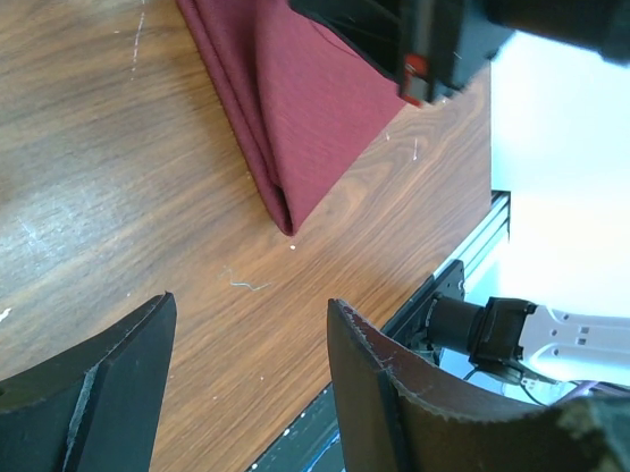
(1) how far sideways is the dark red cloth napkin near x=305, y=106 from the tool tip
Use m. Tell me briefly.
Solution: For the dark red cloth napkin: 0.034 m right.
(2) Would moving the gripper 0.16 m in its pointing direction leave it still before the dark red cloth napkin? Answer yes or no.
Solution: Yes.
